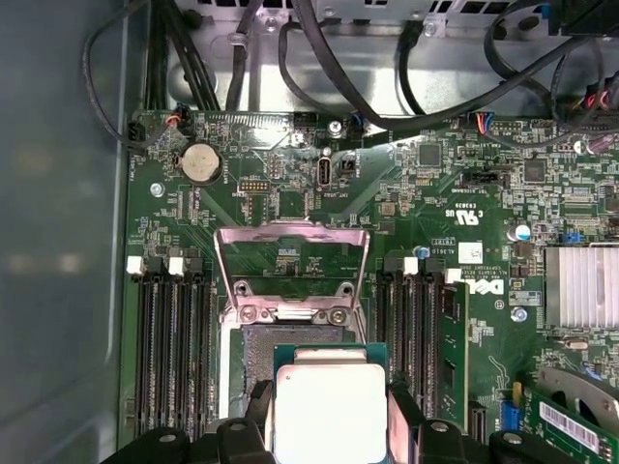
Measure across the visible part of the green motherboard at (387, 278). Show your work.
Physical size ≈ 22.1 cm
Opposite edges: (127, 278), (545, 278)
Size in pixels = 545 - 127 = 418 px
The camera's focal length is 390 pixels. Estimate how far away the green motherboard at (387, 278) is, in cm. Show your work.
Distance = focal length × physical size / size in pixels = 390 × 22.1 / 418 = 20.6 cm
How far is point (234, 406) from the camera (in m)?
0.200
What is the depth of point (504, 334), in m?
0.205
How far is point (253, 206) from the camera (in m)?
0.207
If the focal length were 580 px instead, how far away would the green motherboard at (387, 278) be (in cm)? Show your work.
Distance = focal length × physical size / size in pixels = 580 × 22.1 / 418 = 30.7 cm
